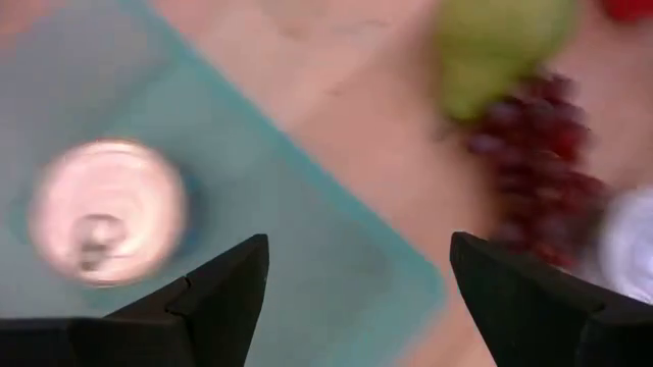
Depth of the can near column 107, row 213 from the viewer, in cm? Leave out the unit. 18.0
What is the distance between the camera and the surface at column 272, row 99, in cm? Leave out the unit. 24.0
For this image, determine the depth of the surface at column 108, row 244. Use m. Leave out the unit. 0.180
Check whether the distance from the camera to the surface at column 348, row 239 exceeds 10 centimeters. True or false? true
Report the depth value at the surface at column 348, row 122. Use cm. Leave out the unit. 24.2
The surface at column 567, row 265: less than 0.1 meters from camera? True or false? false
